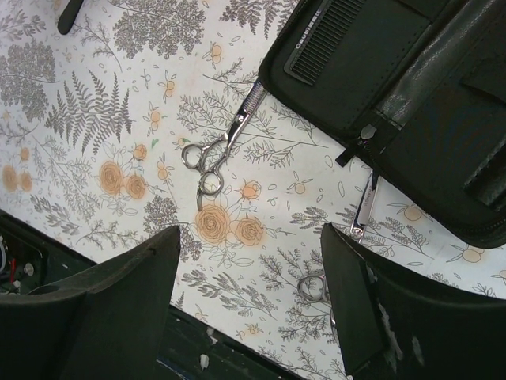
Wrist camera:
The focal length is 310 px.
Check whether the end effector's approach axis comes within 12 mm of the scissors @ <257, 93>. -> No.
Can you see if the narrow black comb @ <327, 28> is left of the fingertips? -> No.
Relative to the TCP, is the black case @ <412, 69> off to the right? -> Yes.
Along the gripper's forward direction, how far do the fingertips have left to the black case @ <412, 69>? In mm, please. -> 123 mm.
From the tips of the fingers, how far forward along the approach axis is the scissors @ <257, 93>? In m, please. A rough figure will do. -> 0.16 m.
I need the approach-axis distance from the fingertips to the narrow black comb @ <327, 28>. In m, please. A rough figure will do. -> 0.16 m.
